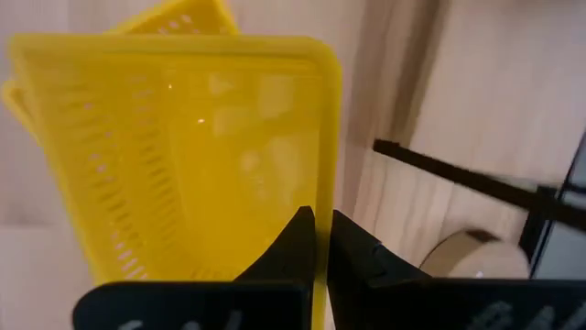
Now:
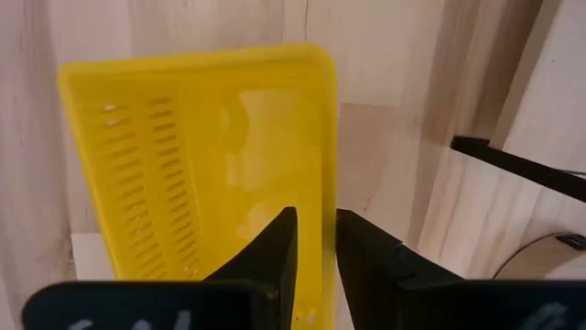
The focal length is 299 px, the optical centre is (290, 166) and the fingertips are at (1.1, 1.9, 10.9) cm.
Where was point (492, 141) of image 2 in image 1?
[401, 143]
